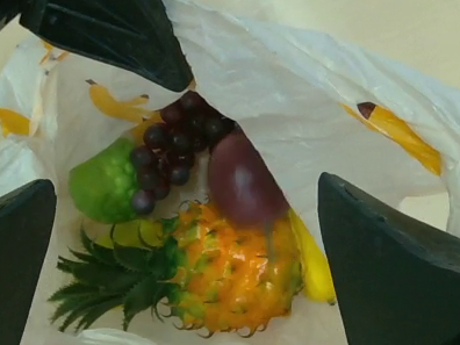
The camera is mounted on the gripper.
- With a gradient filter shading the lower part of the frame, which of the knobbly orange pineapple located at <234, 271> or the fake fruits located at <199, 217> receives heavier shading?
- The knobbly orange pineapple.
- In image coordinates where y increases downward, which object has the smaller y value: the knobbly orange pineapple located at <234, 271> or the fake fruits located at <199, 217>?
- The fake fruits.
